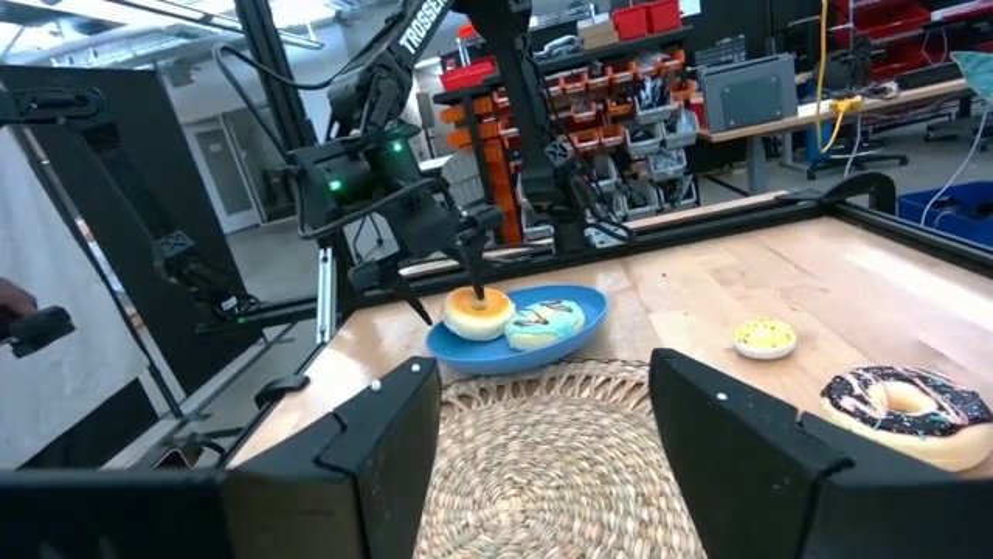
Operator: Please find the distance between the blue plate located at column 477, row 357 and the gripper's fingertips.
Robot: 40.8 centimeters.
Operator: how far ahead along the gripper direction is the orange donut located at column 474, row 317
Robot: 40.1 centimeters.
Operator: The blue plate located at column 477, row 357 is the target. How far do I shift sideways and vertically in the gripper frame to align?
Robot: 3.5 centimeters to the left / 19.2 centimeters down.
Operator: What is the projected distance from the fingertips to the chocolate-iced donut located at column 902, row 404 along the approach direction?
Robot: 16.2 centimeters.
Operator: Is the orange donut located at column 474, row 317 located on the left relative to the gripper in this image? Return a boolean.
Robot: True
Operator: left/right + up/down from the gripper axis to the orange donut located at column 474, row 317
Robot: 4.0 centimeters to the left / 16.6 centimeters down.
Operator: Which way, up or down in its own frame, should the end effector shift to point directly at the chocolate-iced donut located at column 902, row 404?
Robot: Down.
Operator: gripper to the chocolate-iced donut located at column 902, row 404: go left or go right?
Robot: Right.
